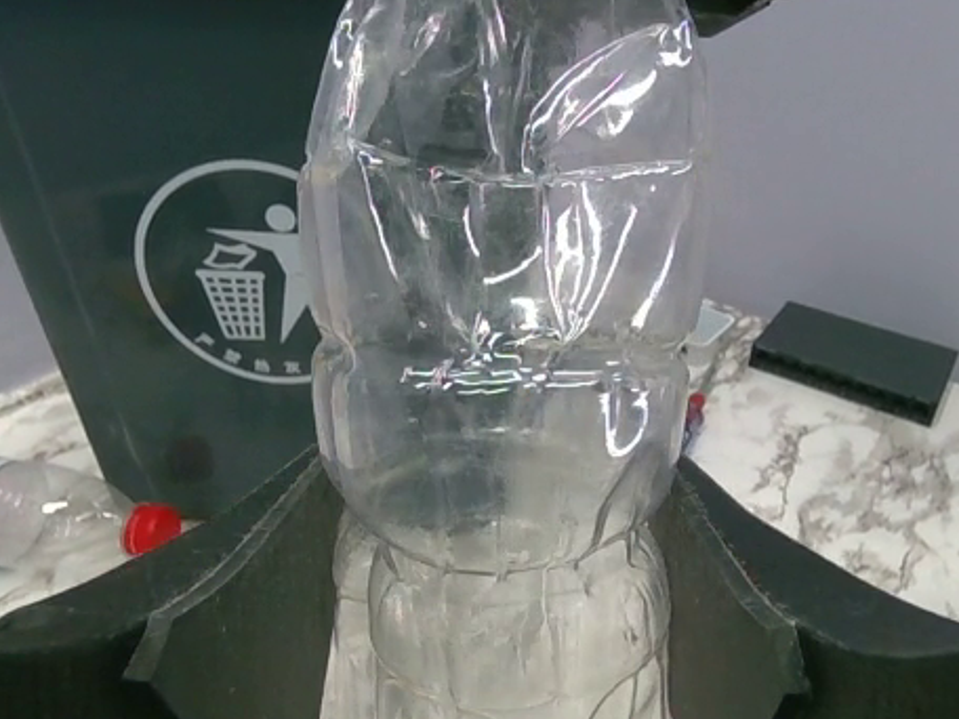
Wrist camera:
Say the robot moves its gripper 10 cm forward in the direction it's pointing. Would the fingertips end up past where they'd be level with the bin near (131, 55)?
nope
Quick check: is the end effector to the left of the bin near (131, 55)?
nope
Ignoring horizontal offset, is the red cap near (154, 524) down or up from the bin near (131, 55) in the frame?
down
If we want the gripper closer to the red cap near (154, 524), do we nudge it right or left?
left
